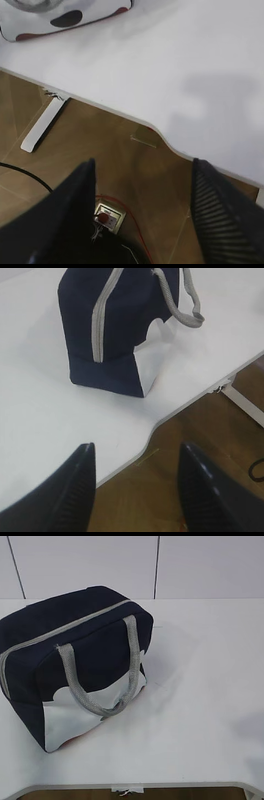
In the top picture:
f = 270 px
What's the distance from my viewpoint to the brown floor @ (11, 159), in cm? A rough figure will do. 130cm from the camera.
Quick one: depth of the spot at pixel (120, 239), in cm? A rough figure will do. Estimated at 102cm.
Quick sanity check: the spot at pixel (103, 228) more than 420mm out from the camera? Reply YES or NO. YES
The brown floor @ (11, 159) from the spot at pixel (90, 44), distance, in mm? Roughly 996mm.
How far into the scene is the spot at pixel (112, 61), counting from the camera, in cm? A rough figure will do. I'd estimate 45cm.
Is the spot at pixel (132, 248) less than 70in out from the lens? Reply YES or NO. YES
